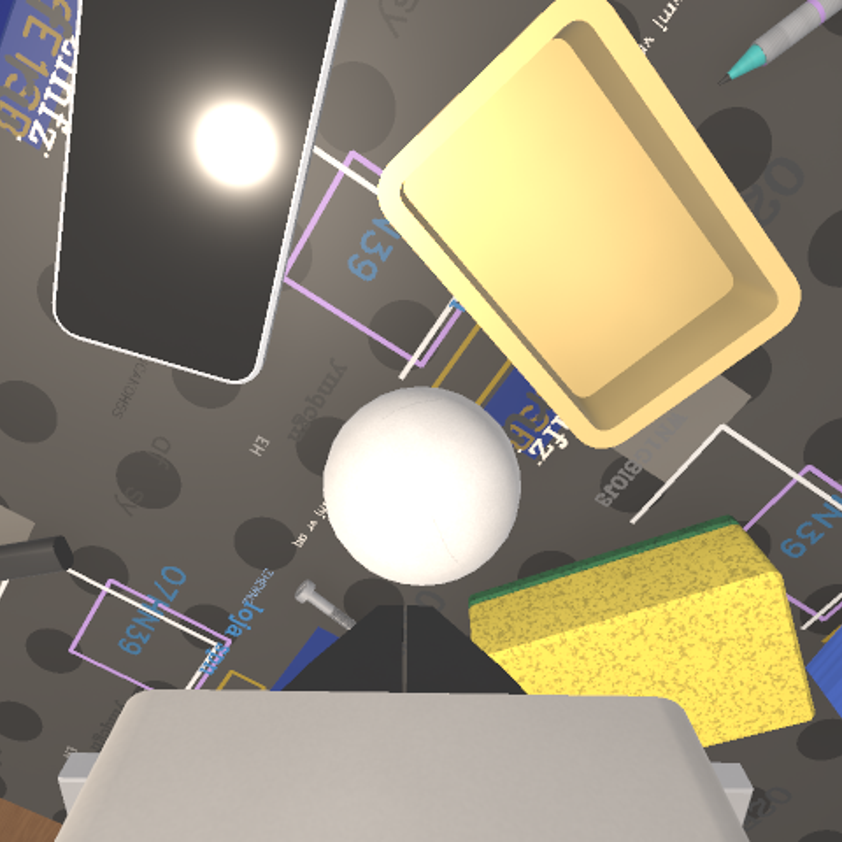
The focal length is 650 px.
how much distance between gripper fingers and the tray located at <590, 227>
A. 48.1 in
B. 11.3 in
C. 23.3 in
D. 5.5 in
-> D.
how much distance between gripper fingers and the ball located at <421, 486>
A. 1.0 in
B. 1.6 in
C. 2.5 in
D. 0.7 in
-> B.
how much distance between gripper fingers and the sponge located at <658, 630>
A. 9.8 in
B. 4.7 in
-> B.
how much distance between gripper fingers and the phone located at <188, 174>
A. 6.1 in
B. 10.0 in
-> A.
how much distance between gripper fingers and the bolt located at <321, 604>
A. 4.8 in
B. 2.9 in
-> A.
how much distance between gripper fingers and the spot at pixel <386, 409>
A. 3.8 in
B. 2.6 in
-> B.
